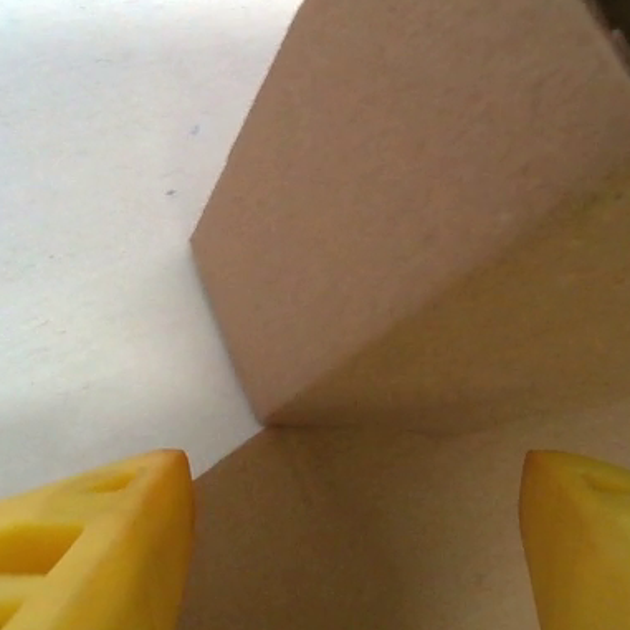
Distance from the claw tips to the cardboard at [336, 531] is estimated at 31 millimetres.
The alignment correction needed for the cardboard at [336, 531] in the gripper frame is 5 millimetres left and 27 millimetres down.
